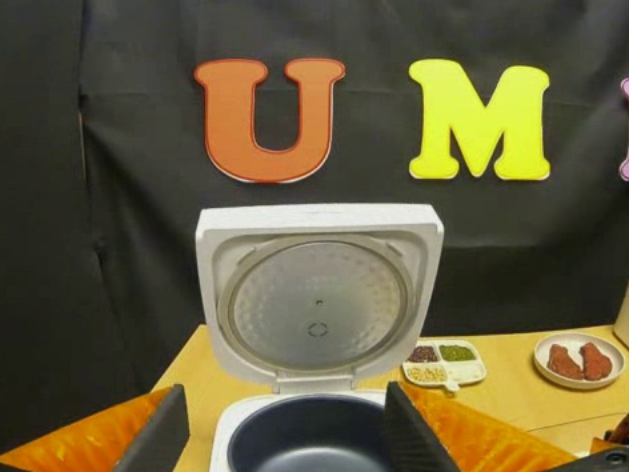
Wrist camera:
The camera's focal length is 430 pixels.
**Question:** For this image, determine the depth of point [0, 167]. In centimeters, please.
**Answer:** About 61.5 cm

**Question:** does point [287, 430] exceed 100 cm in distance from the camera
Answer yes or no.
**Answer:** No

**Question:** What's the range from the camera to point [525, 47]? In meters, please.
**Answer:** About 0.784 m

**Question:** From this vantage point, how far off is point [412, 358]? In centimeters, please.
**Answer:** About 74.5 cm

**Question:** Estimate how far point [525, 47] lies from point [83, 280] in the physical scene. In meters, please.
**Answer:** About 1.156 m

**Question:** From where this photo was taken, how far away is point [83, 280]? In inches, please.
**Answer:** About 33.2 in

